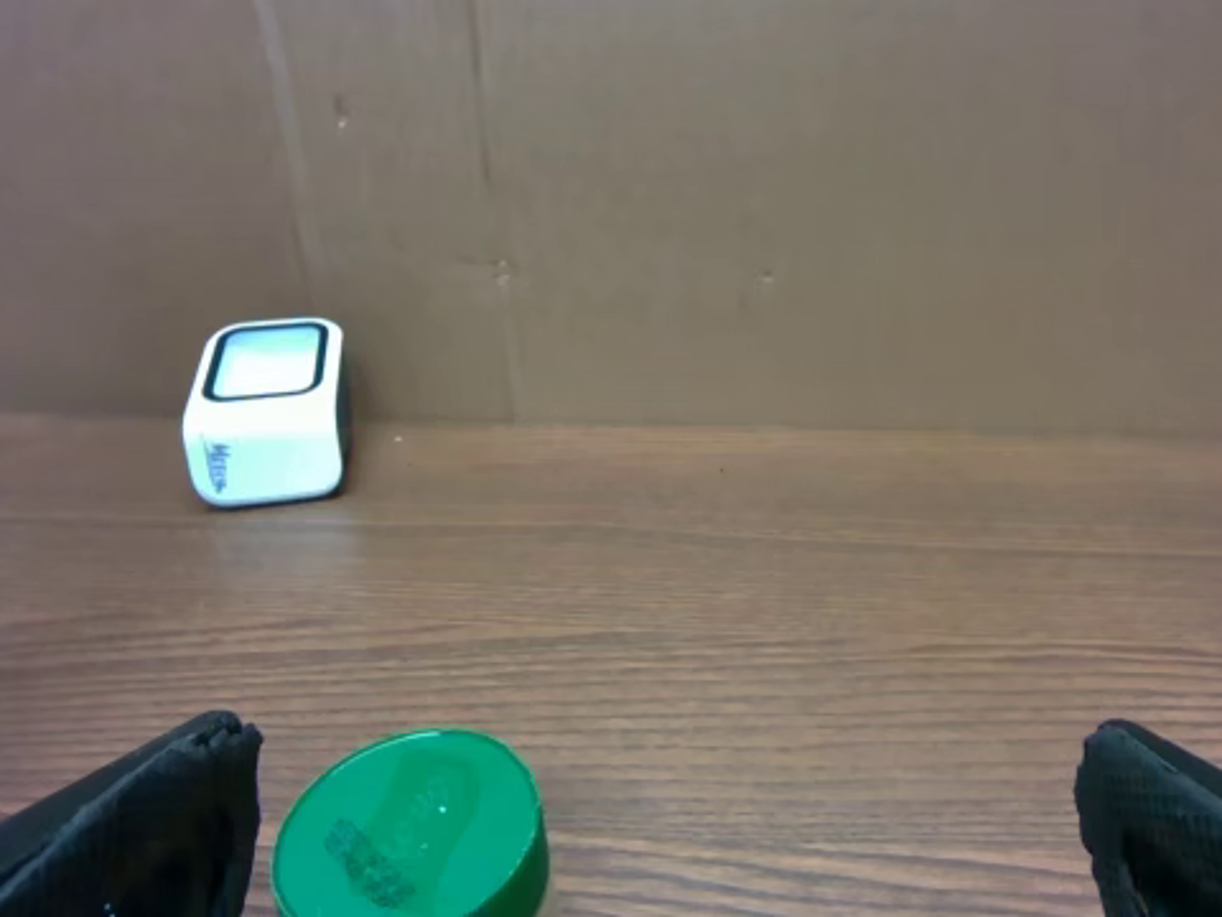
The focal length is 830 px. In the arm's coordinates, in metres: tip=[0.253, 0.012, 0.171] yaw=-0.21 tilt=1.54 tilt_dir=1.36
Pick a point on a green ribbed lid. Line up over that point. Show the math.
Green ribbed lid: pixel (413, 831)
Where the gripper would land: below the picture
Error right in the picture ≈ -0.070 m
Error up in the picture ≈ 0.073 m
Picture right, in the arm's axes = (cos(yaw), sin(yaw)) = (cos(-0.21), sin(-0.21)) = (0.978, -0.208)
Picture up, in the arm's axes = (-sin(yaw), cos(yaw)) = (0.208, 0.978)
Move = error right × picture right + error up × picture up = -0.070 × (0.978, -0.208) + 0.073 × (0.208, 0.978) = (-0.053, 0.086) m
New position = tip + move = (0.253, 0.012) + (-0.053, 0.086) = (0.200, 0.098) m
Distance to move = √((-0.053)² + 0.086²) = 0.101 m
Lined up already (within 0.02 m)? 0.101 ≥ 0.02, so no
